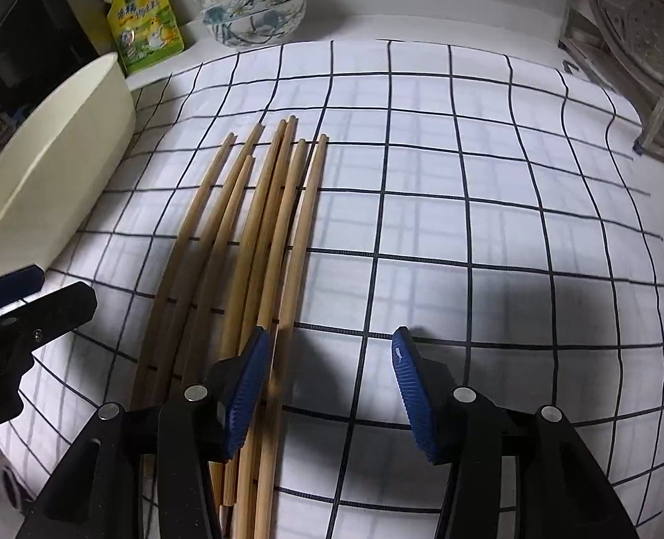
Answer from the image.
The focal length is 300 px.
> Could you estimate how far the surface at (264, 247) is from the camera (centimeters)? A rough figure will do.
15
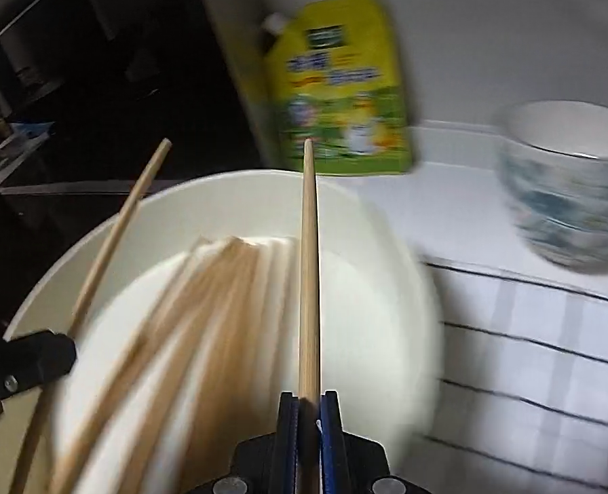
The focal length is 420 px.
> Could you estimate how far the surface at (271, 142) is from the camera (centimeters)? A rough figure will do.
41
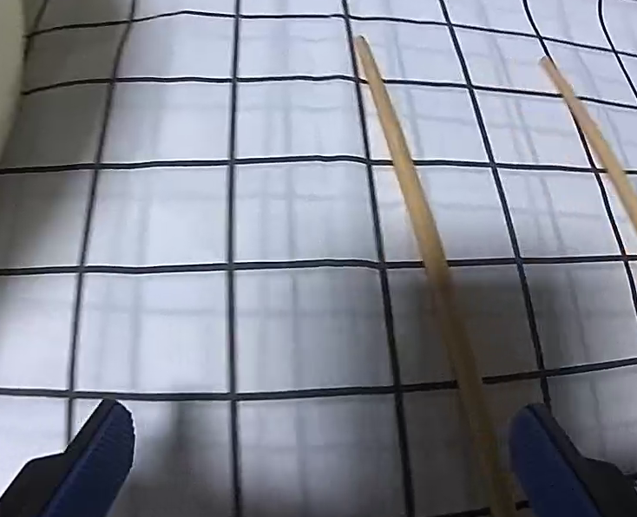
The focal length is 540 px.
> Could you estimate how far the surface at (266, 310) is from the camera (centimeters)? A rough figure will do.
15
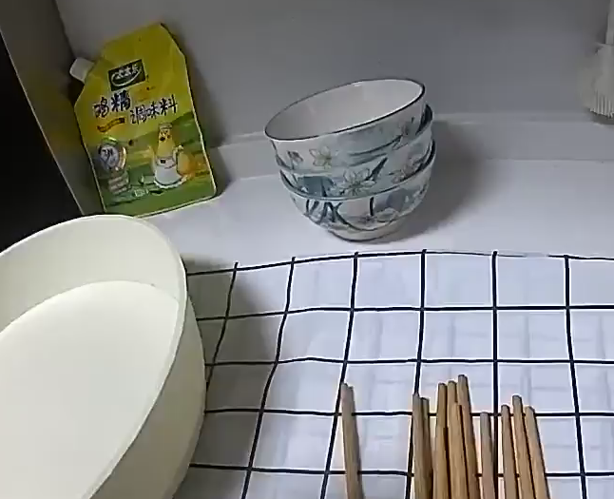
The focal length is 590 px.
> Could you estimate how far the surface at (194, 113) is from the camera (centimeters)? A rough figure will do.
52
